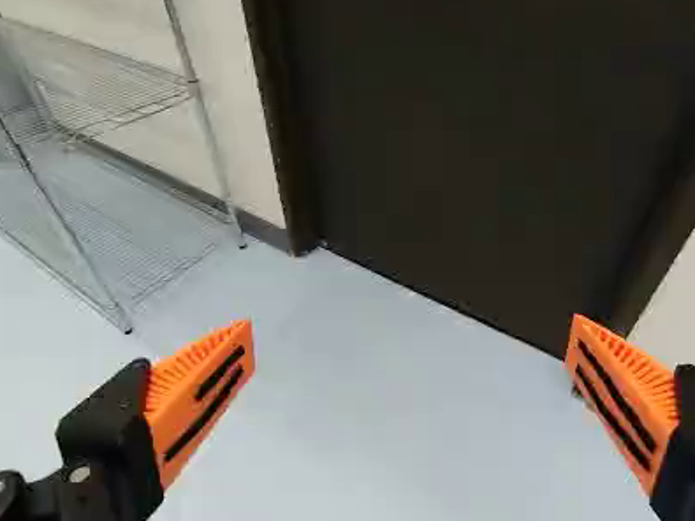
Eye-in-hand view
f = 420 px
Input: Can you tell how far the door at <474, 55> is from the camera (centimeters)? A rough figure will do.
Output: 66cm
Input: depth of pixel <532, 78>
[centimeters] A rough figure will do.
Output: 63cm
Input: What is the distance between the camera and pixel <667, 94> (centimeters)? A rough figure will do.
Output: 53cm
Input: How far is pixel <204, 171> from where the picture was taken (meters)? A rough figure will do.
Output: 1.29m
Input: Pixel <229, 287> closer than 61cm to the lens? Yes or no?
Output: No
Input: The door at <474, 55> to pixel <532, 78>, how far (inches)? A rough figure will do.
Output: 4in
